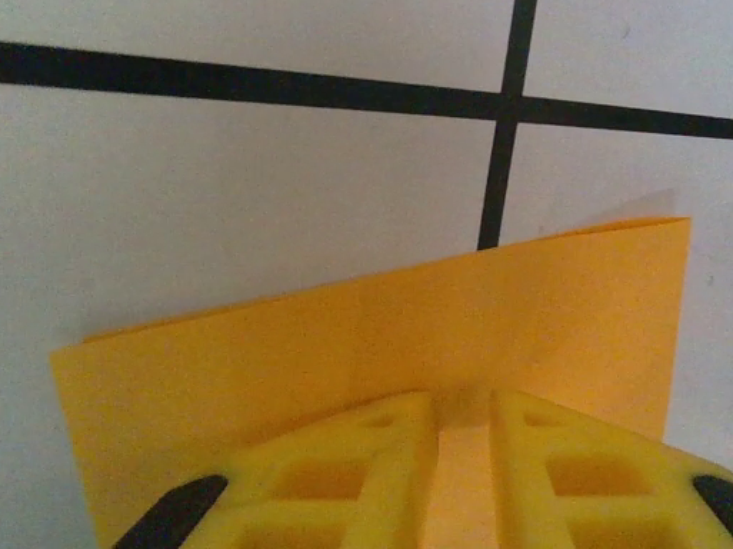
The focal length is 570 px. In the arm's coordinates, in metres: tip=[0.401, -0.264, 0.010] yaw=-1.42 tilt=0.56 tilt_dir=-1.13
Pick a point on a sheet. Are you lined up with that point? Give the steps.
Sheet: pixel (423, 320)
Spot straight below the gripper: (456, 415)
Offset right in the picture ≈ -0.005 m
Offset up in the picture ≈ 0.019 m
Picture right, in the arm's axes = (cos(yaw), sin(yaw)) = (cos(-1.42), sin(-1.42)) = (0.150, -0.989)
Picture up, in the arm's axes = (-sin(yaw), cos(yaw)) = (0.989, 0.150)
Move = offset right · picture right + offset up · picture up = -0.005 · (0.150, -0.989) + 0.019 · (0.989, 0.150) = (0.018, 0.008) m
Goal = tip + move = (0.401, -0.264) + (0.018, 0.008) = (0.419, -0.256) m
Length of the move = √(0.018² + 0.008²) = 0.01970 m
Lined up (within 0.02 m)? 0.01970 < 0.02, so yes
